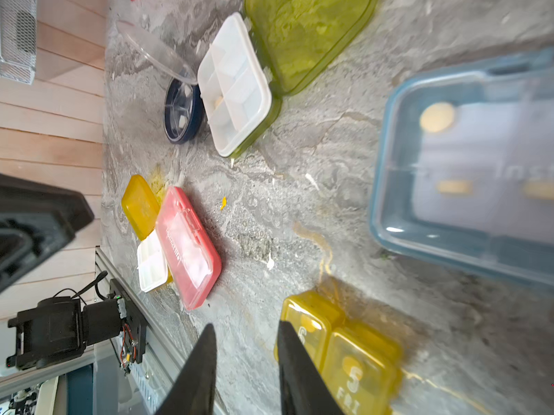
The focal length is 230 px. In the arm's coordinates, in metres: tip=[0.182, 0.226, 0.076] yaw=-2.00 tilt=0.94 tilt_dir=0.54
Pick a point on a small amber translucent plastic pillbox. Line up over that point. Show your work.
Small amber translucent plastic pillbox: at (355, 359)
Going straight down, the gripper lands at: (320, 303)
Error right in the picture ≈ 0.023 m
Error up in the picture ≈ -0.016 m
Picture right, in the arm's axes = (cos(yaw), sin(yaw)) = (cos(-2.00), sin(-2.00)) = (-0.416, -0.909)
Picture up, in the arm's axes = (-sin(yaw), cos(yaw)) = (0.909, -0.416)
Move = error right × picture right + error up × picture up = 0.023 × (-0.416, -0.909) + (-0.016) × (0.909, -0.416) = (-0.024, -0.014) m
New position = tip + move = (0.182, 0.226) + (-0.024, -0.014) = (0.158, 0.212) m
Distance to move = √((-0.024)² + (-0.014)²) = 0.028 m
Already lined up (within 0.02 m)? 0.028 ≥ 0.02, so no
